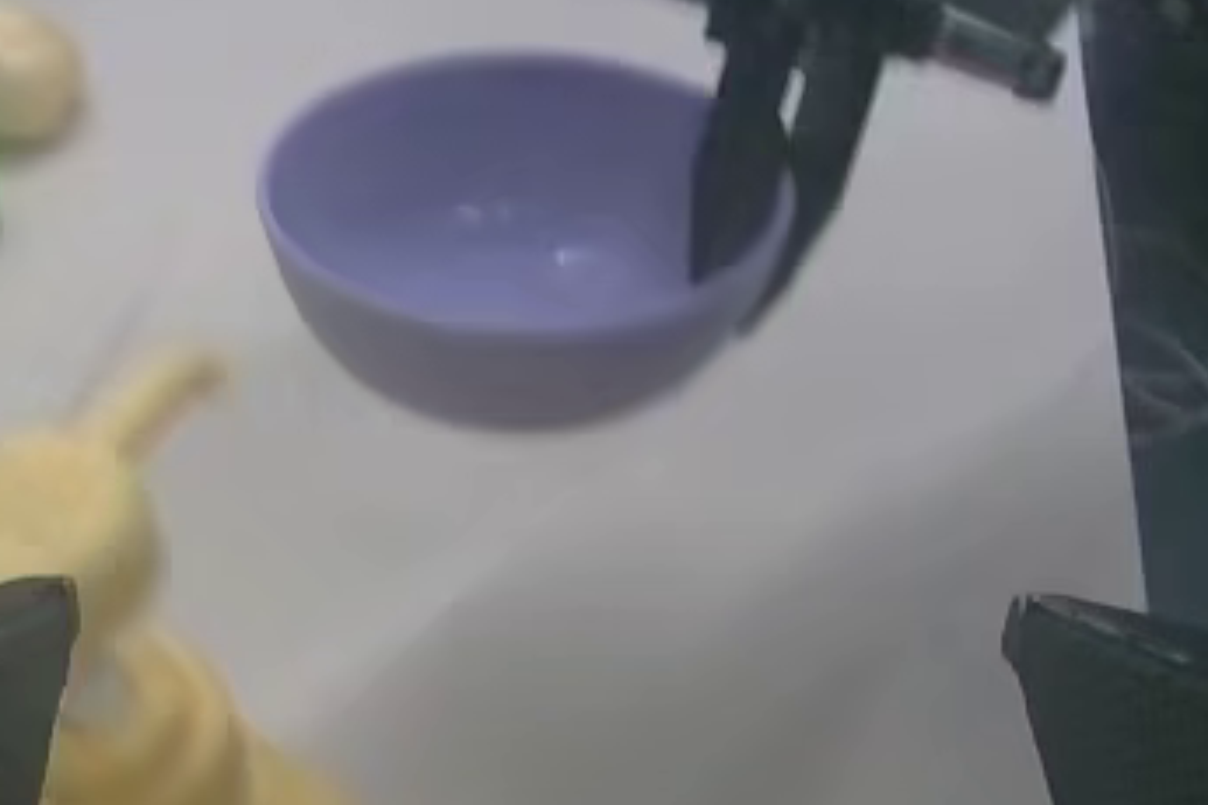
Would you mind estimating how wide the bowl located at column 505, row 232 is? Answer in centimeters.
It measures about 11.7 centimeters.
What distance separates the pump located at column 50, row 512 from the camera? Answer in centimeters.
Its depth is about 15.2 centimeters.
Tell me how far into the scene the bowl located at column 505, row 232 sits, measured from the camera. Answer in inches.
The camera is 14.2 inches from the bowl located at column 505, row 232.
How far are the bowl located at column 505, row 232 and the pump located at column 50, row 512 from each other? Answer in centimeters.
They're about 22.9 centimeters apart.
